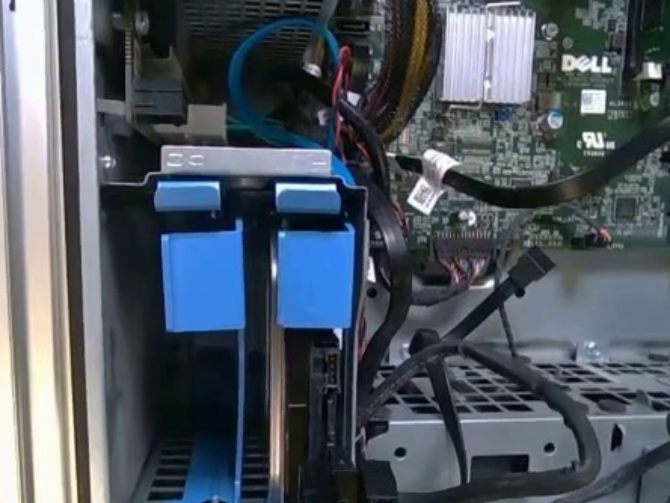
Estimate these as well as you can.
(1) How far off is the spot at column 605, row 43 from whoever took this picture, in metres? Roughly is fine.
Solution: 0.31
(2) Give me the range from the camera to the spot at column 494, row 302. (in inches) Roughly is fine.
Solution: 12
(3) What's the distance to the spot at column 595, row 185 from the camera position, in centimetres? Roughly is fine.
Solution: 18
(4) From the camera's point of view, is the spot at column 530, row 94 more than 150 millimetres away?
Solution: Yes
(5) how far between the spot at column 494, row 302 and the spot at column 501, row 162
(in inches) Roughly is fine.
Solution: 3
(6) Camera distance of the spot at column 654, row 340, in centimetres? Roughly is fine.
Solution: 34
